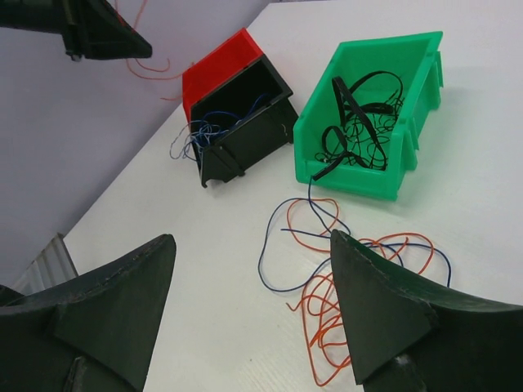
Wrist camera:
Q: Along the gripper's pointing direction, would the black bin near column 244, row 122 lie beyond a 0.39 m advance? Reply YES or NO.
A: NO
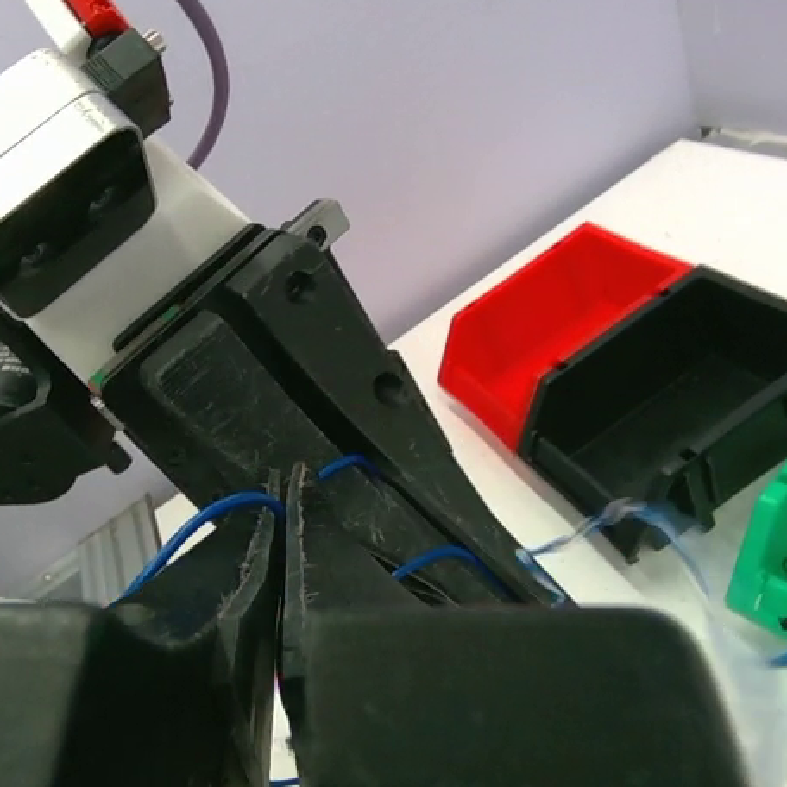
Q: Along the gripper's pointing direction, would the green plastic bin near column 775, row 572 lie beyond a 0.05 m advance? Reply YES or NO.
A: YES
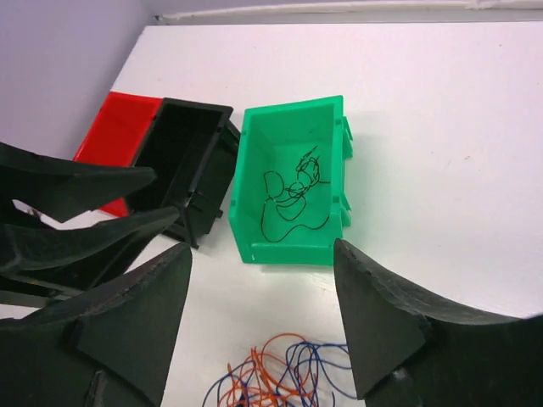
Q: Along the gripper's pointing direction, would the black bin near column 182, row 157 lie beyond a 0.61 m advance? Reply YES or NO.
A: NO
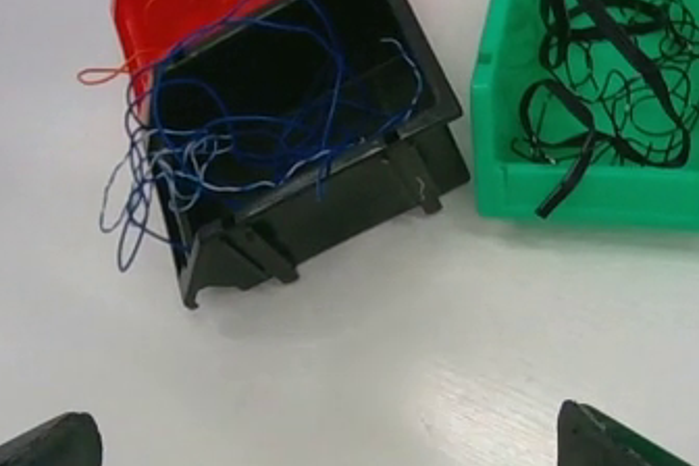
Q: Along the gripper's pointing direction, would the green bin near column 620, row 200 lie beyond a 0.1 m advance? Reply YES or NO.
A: YES
